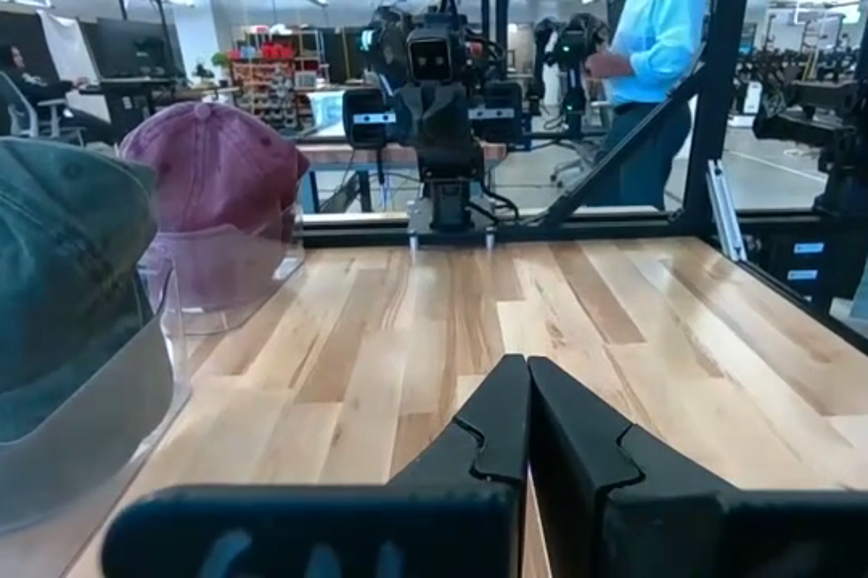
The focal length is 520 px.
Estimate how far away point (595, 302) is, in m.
0.545
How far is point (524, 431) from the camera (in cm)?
7.2
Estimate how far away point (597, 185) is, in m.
0.710
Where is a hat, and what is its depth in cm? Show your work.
Position in the image: (68, 410)
Opposite edges: (71, 146), (71, 496)
Size in the image = 496 − 146 = 350 px
True size ≈ 20.4 cm
Depth = focal length × true size ÷ size in the image = 520 × 20.4 ÷ 350 = 30.3 cm
